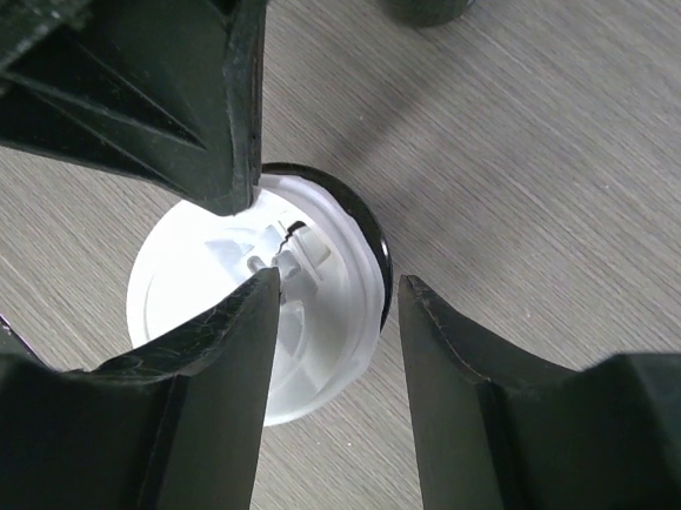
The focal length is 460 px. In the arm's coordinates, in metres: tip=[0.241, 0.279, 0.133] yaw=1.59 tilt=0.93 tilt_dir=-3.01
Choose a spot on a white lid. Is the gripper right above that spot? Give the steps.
White lid: pixel (198, 254)
Where the gripper would land: (341, 284)
Offset right in the image ≈ -0.052 m
Offset up in the image ≈ 0.010 m
Image right, in the arm's axes = (cos(yaw), sin(yaw)) = (cos(1.59), sin(1.59)) = (-0.019, 1.000)
Image up, in the arm's axes = (-sin(yaw), cos(yaw)) = (-1.000, -0.019)
Move = offset right × image right + offset up × image up = -0.052 × (-0.019, 1.000) + 0.010 × (-1.000, -0.019) = (-0.009, -0.052) m
Goal = tip + move = (0.241, 0.279) + (-0.009, -0.052) = (0.232, 0.227) m
Length of the move = √((-0.009)² + (-0.052)²) = 0.053 m
Lined up (within 0.02 m)? 0.053 ≥ 0.02, so no
